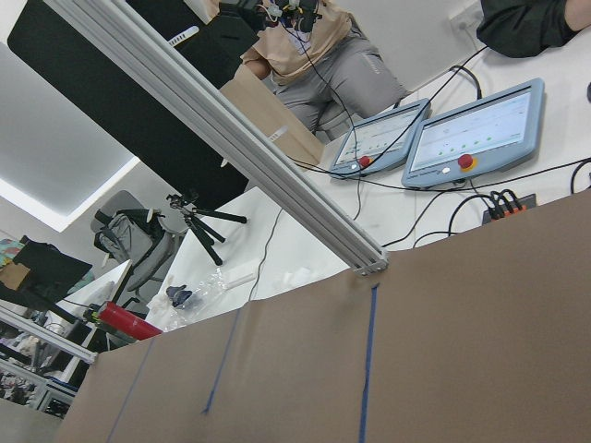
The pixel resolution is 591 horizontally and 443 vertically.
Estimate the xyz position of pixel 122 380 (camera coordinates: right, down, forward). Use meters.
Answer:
(-0.510, 0.471, 1.249)

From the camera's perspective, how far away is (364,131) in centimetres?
129.2

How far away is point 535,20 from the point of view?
94.2 centimetres

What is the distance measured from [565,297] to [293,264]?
74.6 centimetres

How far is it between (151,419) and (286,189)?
0.707 meters

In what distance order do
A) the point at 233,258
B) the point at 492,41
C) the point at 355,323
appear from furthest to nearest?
the point at 233,258, the point at 492,41, the point at 355,323

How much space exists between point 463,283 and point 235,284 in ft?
2.744

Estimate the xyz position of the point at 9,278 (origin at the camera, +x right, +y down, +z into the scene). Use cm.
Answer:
(-142.8, 29.0, 211.8)

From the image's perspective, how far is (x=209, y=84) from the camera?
563mm

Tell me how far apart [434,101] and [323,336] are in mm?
745

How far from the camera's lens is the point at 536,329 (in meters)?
0.517

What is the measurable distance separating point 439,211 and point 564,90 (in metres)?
0.342

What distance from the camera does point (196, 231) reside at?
58.58 inches

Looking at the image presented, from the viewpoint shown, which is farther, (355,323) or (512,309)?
(355,323)

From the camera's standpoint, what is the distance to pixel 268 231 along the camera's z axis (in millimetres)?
1403

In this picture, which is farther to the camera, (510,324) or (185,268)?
(185,268)

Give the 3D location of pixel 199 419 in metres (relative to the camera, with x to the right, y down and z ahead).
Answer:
(-0.201, 0.411, 0.879)

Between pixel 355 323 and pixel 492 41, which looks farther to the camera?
pixel 492 41

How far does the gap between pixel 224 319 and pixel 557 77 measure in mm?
915

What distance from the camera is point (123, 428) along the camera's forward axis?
3.520 ft

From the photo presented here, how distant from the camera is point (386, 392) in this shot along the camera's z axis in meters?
0.610

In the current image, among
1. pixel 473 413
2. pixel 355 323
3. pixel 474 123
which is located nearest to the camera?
pixel 473 413

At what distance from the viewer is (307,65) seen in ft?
5.450
